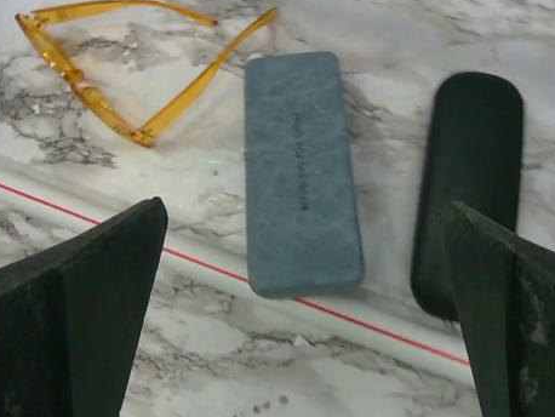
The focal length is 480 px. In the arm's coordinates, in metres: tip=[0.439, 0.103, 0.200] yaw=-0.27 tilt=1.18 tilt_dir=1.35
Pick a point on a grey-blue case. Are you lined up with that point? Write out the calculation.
Grey-blue case: pixel (305, 252)
Where the gripper would land if lowered straight down: (337, 251)
Offset right in the image: about -0.018 m
Offset up in the image: about 0.000 m
Image right, in the arm's axes = (cos(yaw), sin(yaw)) = (cos(-0.27), sin(-0.27)) = (0.964, -0.267)
Image up, in the arm's axes = (-sin(yaw), cos(yaw)) = (0.267, 0.964)
Move = offset right * image right + offset up * image up = -0.018 * (0.964, -0.267) + 0.000 * (0.267, 0.964) = (-0.017, 0.005) m
New position = tip + move = (0.439, 0.103) + (-0.017, 0.005) = (0.422, 0.108) m
Length of the move = sqrt((-0.017)^2 + 0.005^2) = 0.018 m
Lined up (within 0.02 m)? 0.018 < 0.02, so yes
